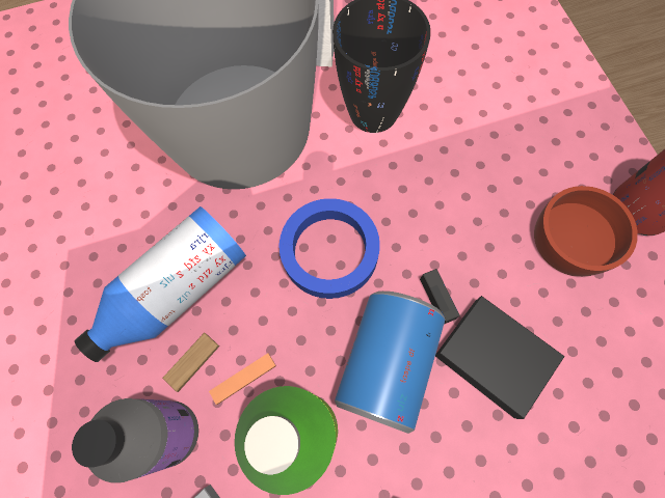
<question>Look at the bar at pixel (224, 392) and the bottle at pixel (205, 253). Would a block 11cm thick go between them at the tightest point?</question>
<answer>No</answer>
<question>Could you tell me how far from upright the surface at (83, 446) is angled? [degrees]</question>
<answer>Around 90 degrees</answer>
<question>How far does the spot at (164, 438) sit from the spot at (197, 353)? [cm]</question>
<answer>Around 11cm</answer>
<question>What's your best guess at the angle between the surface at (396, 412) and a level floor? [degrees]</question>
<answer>Around 24 degrees</answer>
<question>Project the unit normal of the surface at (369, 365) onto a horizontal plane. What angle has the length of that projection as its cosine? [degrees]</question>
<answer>Around 61 degrees</answer>
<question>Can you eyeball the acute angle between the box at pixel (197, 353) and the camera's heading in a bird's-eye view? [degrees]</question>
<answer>Around 44 degrees</answer>
